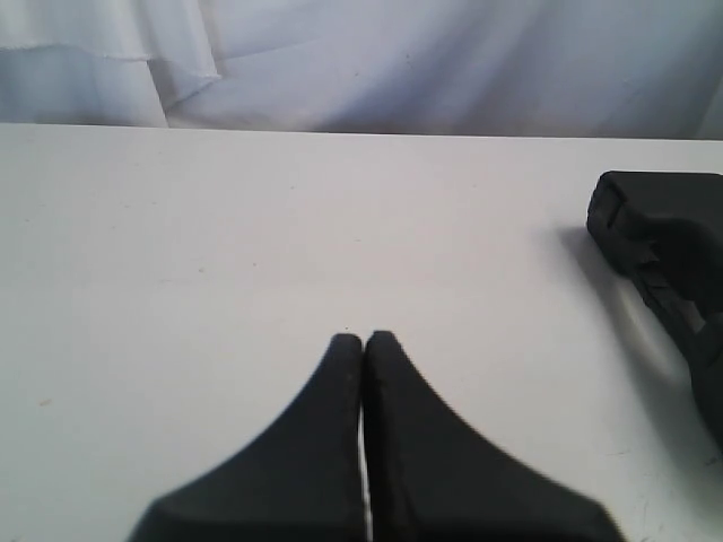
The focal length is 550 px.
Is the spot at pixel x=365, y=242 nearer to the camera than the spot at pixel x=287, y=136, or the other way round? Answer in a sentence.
When the spot at pixel x=287, y=136 and the spot at pixel x=365, y=242 are compared by distance to the camera, the closer is the spot at pixel x=365, y=242.
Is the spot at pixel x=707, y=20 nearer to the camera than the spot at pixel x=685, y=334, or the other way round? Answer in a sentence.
When the spot at pixel x=685, y=334 and the spot at pixel x=707, y=20 are compared by distance to the camera, the closer is the spot at pixel x=685, y=334.
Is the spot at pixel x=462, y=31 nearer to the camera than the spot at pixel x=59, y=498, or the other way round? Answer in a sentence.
When the spot at pixel x=59, y=498 and the spot at pixel x=462, y=31 are compared by distance to the camera, the closer is the spot at pixel x=59, y=498.
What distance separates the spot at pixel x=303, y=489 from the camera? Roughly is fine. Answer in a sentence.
The scene depth at the spot at pixel x=303, y=489 is 6 centimeters.
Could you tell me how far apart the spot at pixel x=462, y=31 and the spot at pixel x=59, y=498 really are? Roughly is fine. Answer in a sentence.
Between the spot at pixel x=462, y=31 and the spot at pixel x=59, y=498, the distance is 70 centimeters.
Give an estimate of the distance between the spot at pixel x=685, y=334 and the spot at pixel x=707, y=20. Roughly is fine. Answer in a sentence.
The 3D distance between the spot at pixel x=685, y=334 and the spot at pixel x=707, y=20 comes to 59 centimeters.
